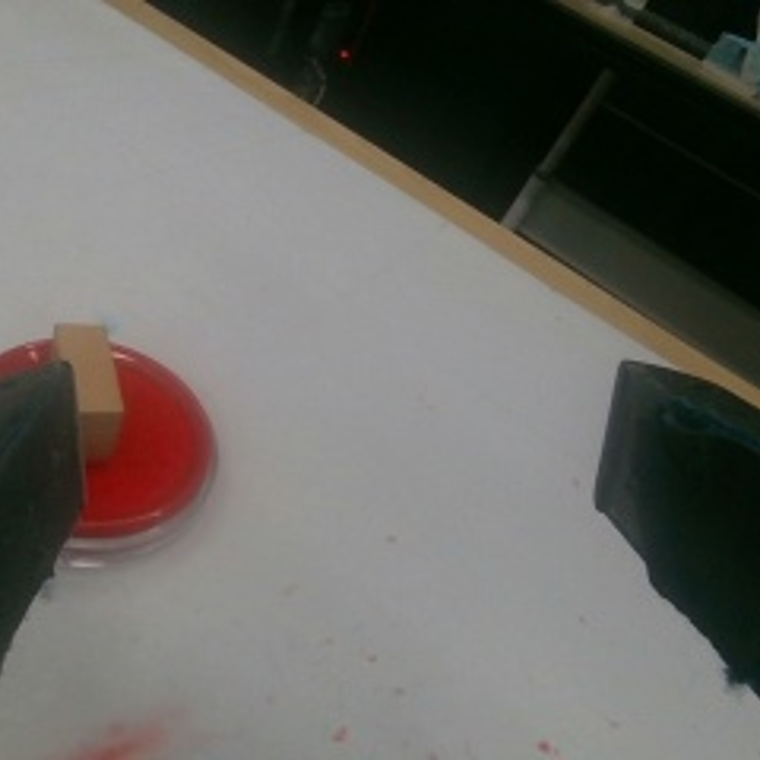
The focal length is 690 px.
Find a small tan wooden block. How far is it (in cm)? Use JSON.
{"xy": [80, 340], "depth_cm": 19.7}
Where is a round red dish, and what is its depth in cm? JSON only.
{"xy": [147, 486], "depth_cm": 19.7}
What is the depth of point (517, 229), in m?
1.69
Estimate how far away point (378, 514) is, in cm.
24.3
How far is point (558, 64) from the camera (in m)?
1.51
